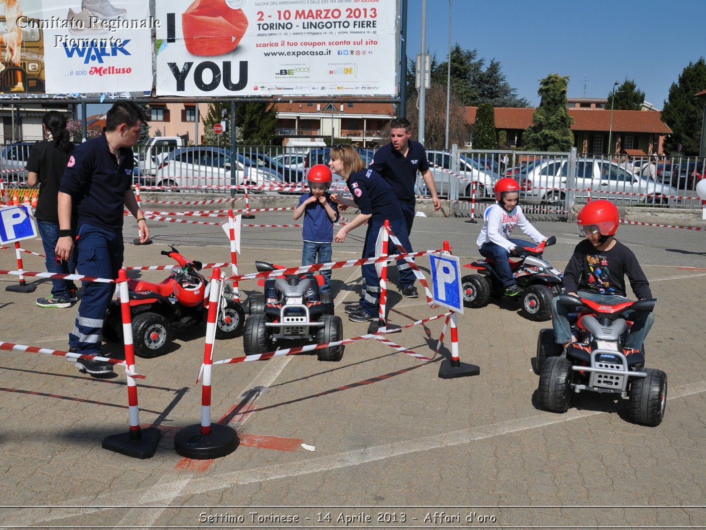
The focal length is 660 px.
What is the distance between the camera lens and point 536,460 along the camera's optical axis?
4098 millimetres

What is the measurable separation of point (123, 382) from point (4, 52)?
60.6 ft

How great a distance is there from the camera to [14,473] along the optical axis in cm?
380

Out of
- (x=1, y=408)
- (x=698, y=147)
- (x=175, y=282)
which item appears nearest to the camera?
(x=1, y=408)

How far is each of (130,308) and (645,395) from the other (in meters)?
4.17

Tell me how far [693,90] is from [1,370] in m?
72.0

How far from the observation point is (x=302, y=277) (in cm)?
610

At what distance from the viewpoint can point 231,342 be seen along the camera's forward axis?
21.1 feet

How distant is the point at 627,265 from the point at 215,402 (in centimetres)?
331

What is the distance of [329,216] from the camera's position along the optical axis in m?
6.80

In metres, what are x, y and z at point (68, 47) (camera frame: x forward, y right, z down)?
(19.22, -8.31, -6.35)

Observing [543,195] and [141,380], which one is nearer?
[141,380]

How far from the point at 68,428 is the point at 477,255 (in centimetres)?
834

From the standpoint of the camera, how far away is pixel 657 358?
6158mm

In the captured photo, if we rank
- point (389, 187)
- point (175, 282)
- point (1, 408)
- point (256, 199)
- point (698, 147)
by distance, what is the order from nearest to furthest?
point (1, 408) → point (175, 282) → point (389, 187) → point (256, 199) → point (698, 147)

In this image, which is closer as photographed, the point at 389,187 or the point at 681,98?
the point at 389,187

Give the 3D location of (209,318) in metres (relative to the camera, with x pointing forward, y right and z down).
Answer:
(4.14, -0.90, 0.33)

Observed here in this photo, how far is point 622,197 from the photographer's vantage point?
62.3 feet

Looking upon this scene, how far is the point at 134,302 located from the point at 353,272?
4504 millimetres

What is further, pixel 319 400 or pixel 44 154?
pixel 44 154

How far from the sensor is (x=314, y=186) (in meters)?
6.67

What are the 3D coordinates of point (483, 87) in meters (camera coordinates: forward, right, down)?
(77.43, 15.23, -20.79)

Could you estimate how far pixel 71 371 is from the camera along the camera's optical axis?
218 inches
